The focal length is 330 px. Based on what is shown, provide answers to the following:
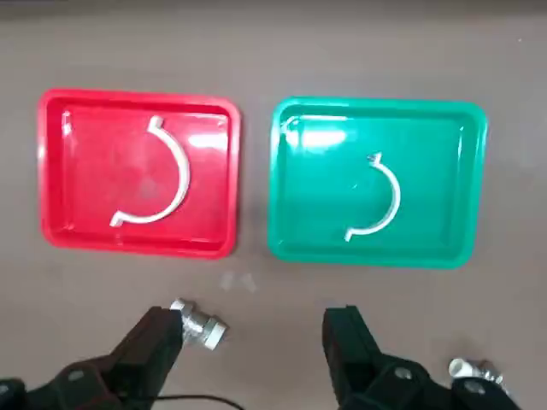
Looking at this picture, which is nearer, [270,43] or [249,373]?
[270,43]

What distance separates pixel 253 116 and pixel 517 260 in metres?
0.507

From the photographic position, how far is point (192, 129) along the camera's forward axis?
0.552m

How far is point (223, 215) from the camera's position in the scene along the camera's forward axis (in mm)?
568

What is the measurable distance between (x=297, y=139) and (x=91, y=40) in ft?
1.236

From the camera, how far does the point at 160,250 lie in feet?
1.841

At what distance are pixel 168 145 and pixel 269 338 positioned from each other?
38.0 centimetres

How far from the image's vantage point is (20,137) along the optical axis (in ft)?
1.854

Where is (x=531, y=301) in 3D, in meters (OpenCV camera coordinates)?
(0.438, 0.159, 0.562)

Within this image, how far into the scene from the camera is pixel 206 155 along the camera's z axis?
0.556 metres

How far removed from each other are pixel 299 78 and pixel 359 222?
0.257m

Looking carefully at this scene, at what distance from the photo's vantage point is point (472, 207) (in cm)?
52.3

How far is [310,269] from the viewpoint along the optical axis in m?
0.572

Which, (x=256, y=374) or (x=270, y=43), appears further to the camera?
(x=256, y=374)

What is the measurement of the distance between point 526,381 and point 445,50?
1.919ft

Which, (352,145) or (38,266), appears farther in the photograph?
(38,266)

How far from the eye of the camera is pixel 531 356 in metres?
0.575

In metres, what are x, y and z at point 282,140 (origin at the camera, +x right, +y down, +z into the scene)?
(0.010, -0.111, 0.542)

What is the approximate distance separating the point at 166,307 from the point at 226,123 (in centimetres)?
34.1

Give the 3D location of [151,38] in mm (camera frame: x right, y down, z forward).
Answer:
(-203, -277, 535)

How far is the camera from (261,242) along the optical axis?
1.870 feet
